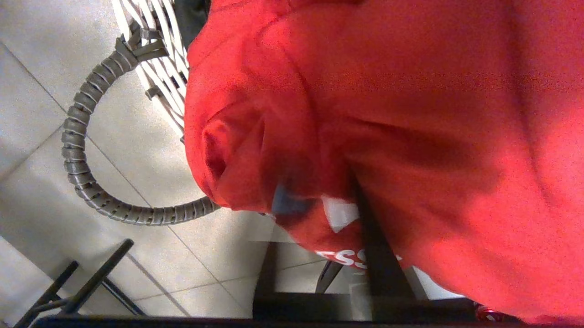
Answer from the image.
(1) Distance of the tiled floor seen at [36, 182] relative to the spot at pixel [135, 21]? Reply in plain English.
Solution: ~0.985 metres
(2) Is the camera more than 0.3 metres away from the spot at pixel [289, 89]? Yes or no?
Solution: No.
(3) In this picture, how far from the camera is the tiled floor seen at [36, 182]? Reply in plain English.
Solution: Close to 0.893 metres.
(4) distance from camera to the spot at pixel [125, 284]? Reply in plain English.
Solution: 1.100 metres, roughly.
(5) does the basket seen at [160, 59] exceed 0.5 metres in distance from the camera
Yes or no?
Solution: No.
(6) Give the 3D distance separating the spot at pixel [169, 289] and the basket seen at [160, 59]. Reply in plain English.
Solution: About 1.026 metres apart.
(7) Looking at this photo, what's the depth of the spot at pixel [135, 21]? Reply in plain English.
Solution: The spot at pixel [135, 21] sits about 0.186 metres away.
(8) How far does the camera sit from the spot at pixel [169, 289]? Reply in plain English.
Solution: It's about 1.031 metres away.
